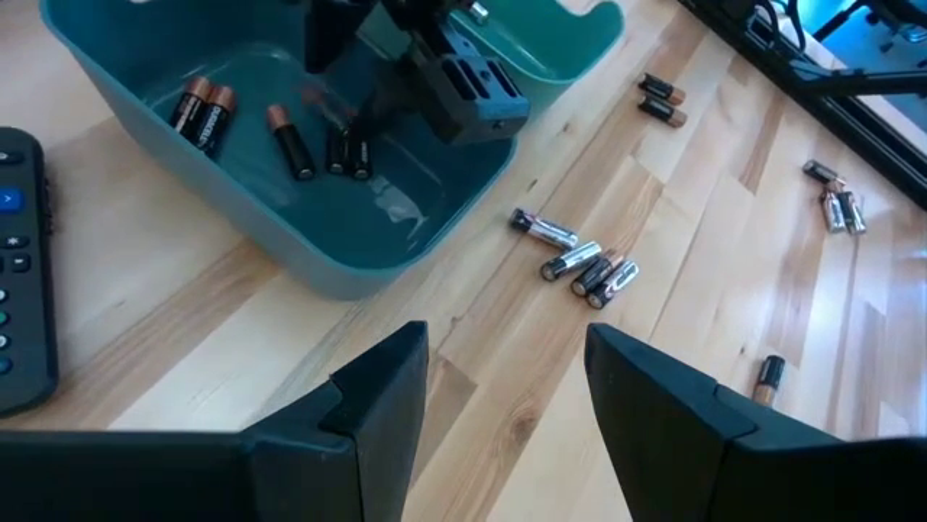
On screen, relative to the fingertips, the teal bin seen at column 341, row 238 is higher.
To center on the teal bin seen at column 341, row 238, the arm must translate left.
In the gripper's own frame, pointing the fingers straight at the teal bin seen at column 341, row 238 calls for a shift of 3.4 inches left and 1.0 inches down.
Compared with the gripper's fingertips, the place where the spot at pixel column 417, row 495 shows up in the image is lower.
